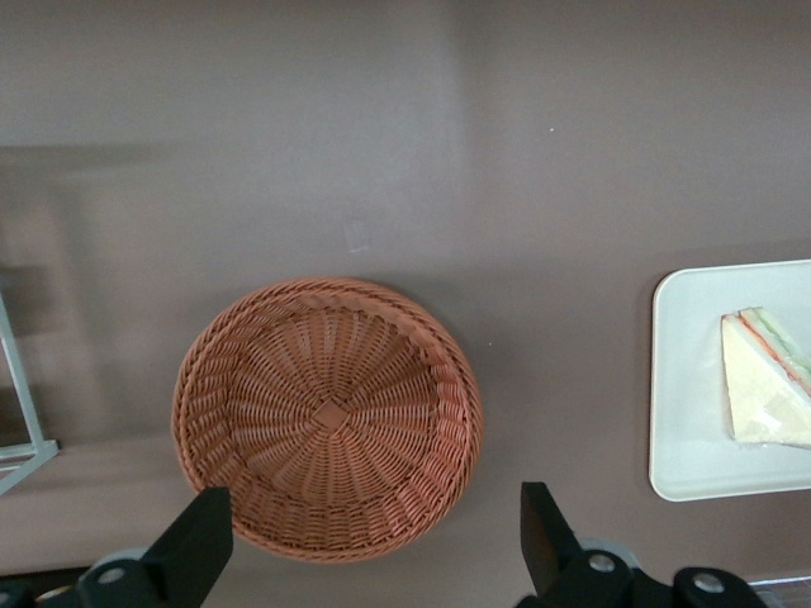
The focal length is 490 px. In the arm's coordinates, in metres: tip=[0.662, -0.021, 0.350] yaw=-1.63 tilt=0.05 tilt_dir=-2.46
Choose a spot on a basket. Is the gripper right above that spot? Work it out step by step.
Basket: at (327, 404)
Spot straight below the gripper: (382, 303)
Error right in the image ≈ -0.060 m
Error up in the image ≈ -0.114 m
Image right, in the arm's axes = (cos(yaw), sin(yaw)) = (cos(-1.63), sin(-1.63)) = (-0.059, -0.998)
Image up, in the arm's axes = (-sin(yaw), cos(yaw)) = (0.998, -0.059)
Move = error right × image right + error up × image up = -0.060 × (-0.059, -0.998) + (-0.114) × (0.998, -0.059) = (-0.110, 0.067) m
New position = tip + move = (0.662, -0.021) + (-0.110, 0.067) = (0.552, 0.046) m
Distance to move = √((-0.110)² + 0.067²) = 0.129 m
Lined up (within 0.02 m)? 0.129 ≥ 0.02, so no
